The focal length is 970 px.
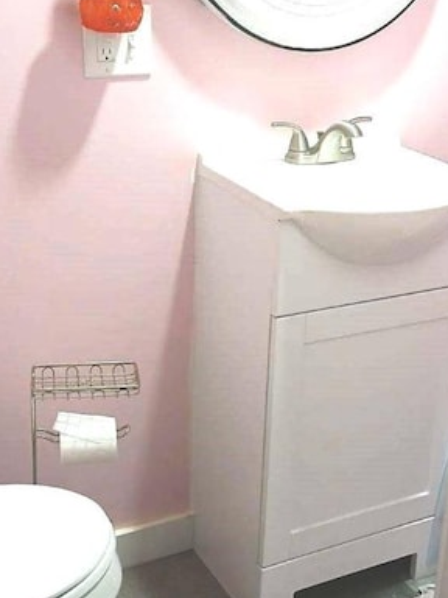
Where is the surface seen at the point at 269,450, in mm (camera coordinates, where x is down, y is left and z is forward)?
(305, -93, 1949)

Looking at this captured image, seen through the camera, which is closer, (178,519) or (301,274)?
(301,274)

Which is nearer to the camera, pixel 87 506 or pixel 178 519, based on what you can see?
pixel 87 506

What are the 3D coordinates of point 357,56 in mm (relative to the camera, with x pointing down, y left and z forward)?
(-538, -296, 2125)

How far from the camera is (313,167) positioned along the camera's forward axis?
6.77 feet

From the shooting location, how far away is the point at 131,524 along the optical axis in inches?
91.0

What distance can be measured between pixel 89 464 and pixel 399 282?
31.4 inches

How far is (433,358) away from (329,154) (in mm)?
495

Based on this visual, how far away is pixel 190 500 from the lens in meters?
2.35

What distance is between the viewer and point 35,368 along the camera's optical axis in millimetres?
2052

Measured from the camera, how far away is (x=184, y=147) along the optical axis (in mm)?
2030

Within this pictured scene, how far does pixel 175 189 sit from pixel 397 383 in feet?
2.06

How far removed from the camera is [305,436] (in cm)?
198

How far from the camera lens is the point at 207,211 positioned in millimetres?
2048

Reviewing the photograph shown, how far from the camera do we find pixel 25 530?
1668 mm

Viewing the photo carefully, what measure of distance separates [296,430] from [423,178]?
0.60 meters

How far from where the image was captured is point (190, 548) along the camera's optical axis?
2377 millimetres

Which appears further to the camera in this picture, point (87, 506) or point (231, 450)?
point (231, 450)

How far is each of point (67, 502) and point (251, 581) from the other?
1.78ft

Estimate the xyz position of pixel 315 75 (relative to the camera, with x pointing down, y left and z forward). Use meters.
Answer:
(-0.49, -0.20, 2.10)

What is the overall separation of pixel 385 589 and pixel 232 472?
18.8 inches
